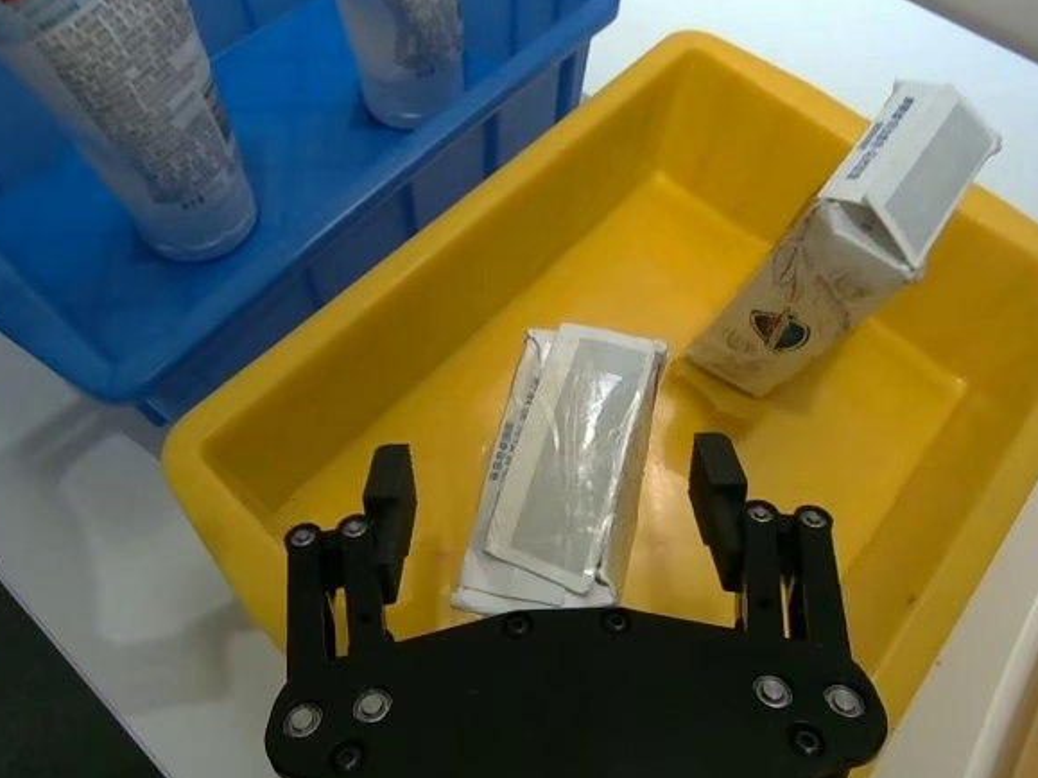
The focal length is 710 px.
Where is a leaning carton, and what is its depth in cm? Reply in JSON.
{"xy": [845, 250], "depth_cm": 18.3}
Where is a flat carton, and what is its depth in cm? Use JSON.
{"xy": [576, 400], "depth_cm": 15.4}
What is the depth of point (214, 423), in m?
0.185
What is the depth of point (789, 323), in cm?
21.7
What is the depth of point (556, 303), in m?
0.286
